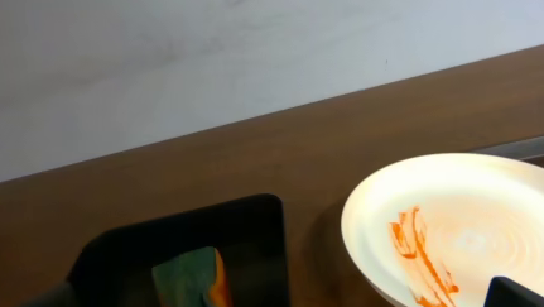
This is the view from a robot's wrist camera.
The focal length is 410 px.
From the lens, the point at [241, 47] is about 57.5cm away.
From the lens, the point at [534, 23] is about 56.7cm away.
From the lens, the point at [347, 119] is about 54.2cm away.
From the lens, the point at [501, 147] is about 38.9cm away.
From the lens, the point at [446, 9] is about 55.6cm away.
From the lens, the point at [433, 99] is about 52.6cm away.
